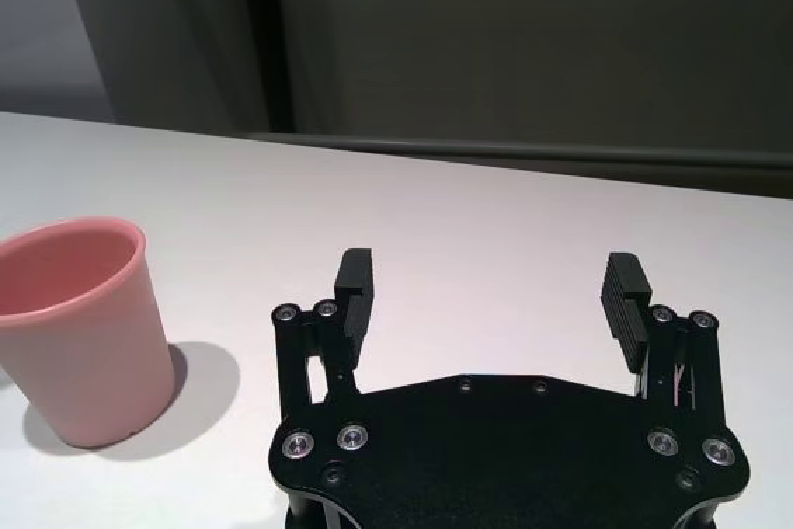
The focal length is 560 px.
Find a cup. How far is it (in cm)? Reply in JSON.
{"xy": [84, 326], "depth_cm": 20.9}
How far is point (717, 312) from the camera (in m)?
0.316
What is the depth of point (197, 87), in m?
0.799
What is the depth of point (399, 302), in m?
0.325
